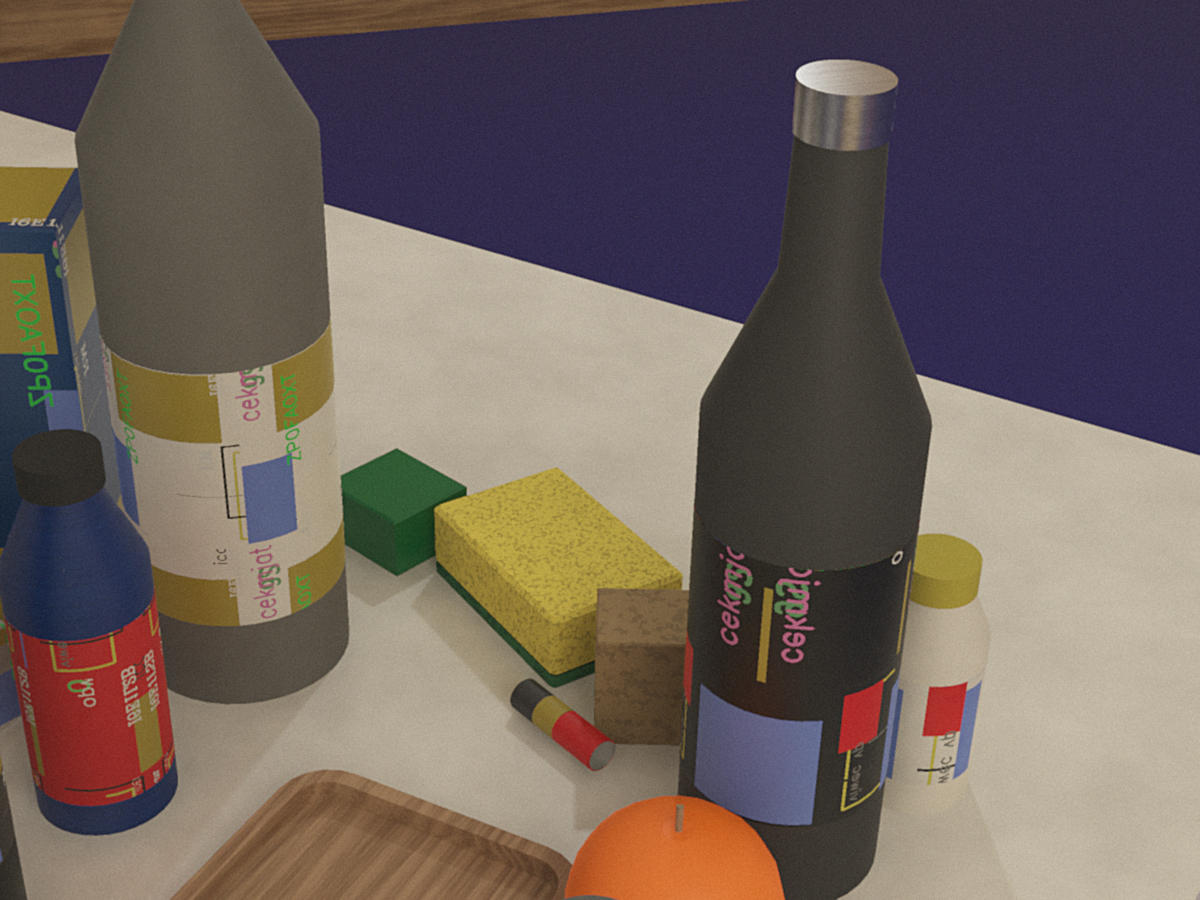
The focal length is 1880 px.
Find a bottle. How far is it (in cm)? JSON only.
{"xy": [809, 514], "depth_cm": 59.1}
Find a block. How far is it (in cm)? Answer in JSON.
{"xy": [394, 509], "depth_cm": 84.3}
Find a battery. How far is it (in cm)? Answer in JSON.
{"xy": [562, 724], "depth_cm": 74.6}
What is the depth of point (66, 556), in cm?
64.7
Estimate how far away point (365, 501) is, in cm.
84.8
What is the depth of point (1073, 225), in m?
2.771
